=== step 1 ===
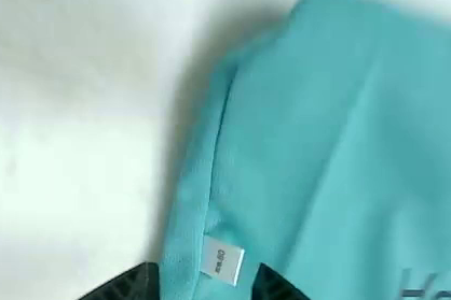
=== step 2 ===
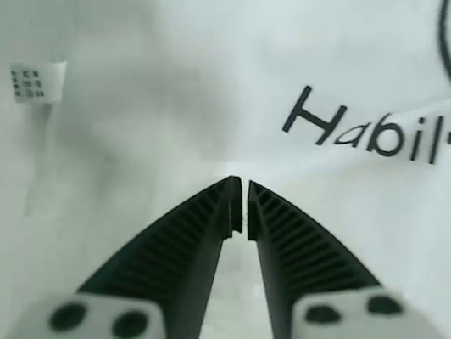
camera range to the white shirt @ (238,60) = 17 cm
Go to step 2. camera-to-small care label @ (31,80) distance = 16 cm
